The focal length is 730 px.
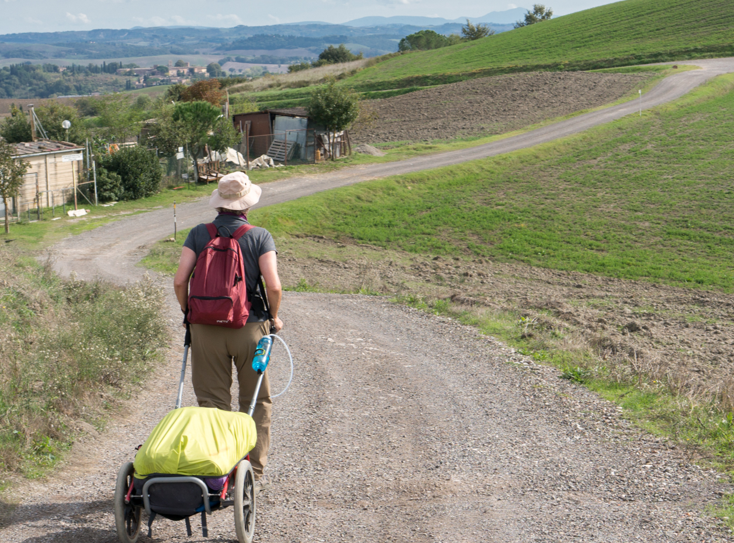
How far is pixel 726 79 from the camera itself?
49686mm

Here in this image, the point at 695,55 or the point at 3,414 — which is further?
the point at 695,55

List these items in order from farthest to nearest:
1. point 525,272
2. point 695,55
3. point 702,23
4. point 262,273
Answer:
point 702,23 → point 695,55 → point 525,272 → point 262,273

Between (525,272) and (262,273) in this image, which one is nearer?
(262,273)

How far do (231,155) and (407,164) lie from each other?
32.4 ft

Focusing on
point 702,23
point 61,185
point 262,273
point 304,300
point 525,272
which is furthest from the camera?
point 702,23

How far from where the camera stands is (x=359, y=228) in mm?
28107

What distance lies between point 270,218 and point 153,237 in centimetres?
422

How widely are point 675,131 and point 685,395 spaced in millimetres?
34182

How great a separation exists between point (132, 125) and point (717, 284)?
1285 inches

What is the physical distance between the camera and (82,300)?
39.9ft

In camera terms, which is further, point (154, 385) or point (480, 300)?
point (480, 300)

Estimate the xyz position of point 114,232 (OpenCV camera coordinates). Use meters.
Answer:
(-9.24, -1.45, 27.21)

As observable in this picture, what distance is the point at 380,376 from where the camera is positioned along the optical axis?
1000cm

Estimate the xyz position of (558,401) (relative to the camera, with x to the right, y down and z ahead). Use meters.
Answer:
(2.32, 1.57, 8.84)

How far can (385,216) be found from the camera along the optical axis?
97.0 ft

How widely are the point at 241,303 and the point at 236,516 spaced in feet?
4.99

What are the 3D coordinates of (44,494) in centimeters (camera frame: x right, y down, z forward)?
(-255, 176, 594)

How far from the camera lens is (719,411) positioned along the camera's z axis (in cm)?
828

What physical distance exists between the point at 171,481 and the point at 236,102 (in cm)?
6737

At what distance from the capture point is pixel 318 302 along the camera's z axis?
52.8 feet

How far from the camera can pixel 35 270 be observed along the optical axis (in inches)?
543

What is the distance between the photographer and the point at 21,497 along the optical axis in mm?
5821
